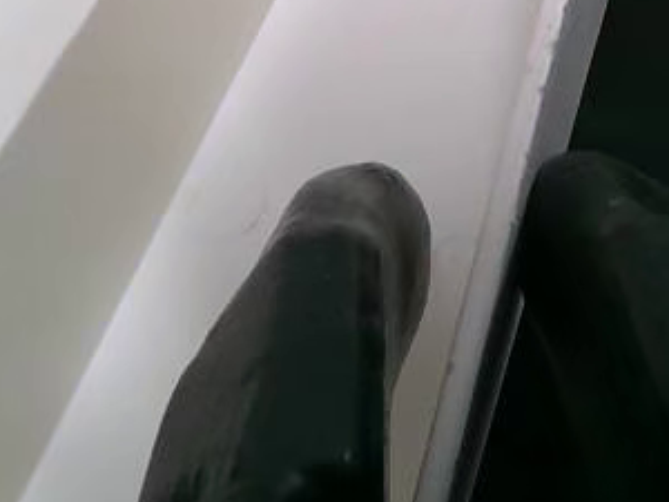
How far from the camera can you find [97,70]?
127 mm

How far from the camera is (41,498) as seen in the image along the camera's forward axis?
12.3 centimetres

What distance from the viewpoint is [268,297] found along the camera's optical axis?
7.0 centimetres

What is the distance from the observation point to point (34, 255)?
11.9 centimetres

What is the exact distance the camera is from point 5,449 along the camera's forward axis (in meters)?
0.121

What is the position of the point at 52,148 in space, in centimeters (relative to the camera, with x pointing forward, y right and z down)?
(12.1, -3.7, -1.4)

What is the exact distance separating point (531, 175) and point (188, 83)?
6.9 centimetres

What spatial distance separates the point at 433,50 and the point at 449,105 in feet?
0.039

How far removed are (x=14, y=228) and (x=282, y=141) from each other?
42mm

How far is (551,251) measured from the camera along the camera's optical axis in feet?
0.263

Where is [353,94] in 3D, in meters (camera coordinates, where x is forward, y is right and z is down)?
(0.141, 0.003, -0.025)

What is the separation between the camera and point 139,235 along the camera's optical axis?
0.442ft

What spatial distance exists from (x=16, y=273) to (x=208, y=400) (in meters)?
0.060

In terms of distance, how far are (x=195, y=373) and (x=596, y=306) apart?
0.032 m

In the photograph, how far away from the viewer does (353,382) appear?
0.212 ft

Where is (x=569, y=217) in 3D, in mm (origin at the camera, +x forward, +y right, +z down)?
(78, 21, -3)

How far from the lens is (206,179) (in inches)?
5.49
